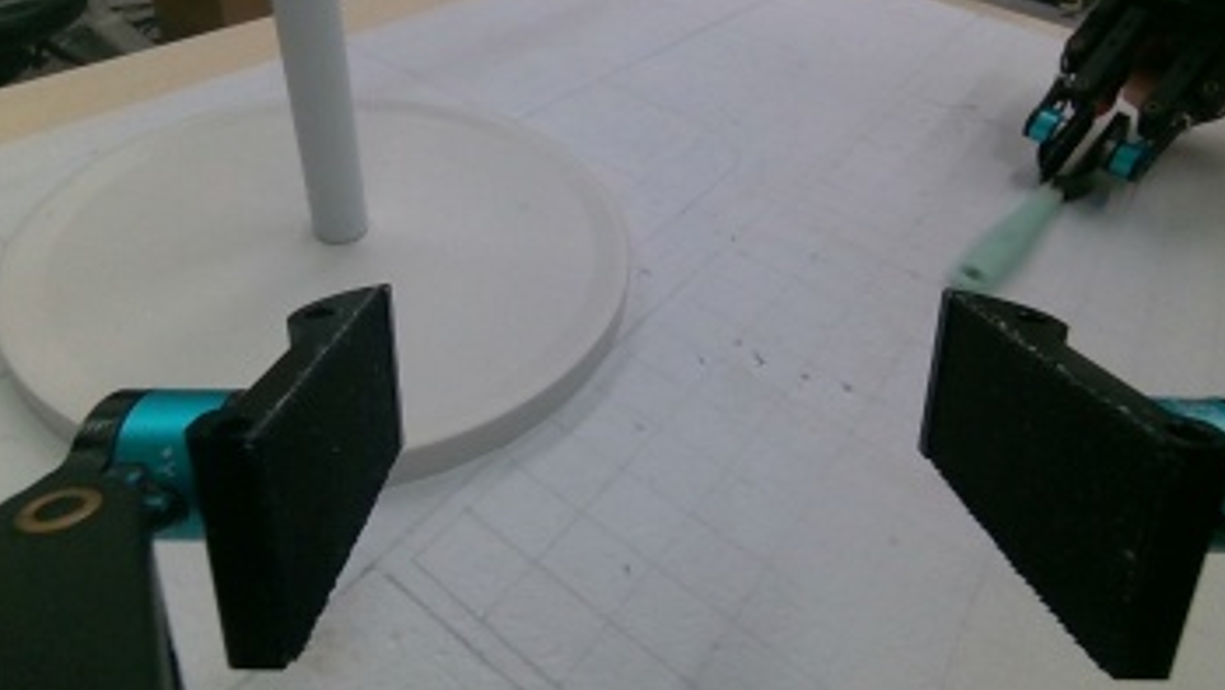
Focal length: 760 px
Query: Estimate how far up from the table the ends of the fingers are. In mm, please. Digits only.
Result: 102
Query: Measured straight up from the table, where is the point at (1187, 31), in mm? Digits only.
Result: 77
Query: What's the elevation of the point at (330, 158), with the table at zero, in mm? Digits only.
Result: 44
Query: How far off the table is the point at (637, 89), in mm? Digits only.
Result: 0
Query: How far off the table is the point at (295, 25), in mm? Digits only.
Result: 88
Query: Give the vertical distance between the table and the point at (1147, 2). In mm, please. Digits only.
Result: 84
